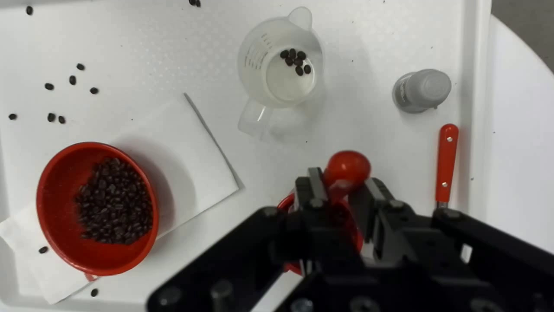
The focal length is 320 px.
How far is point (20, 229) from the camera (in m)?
0.43
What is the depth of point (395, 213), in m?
0.12
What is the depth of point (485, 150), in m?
0.35
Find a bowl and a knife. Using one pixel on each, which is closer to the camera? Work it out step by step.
Bowl: at (65, 195), depth ≈ 39.6 cm
Knife: at (447, 160), depth ≈ 34.9 cm
Depths: 34.9 < 39.6
Closer: knife
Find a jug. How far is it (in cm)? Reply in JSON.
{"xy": [277, 87], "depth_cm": 37.9}
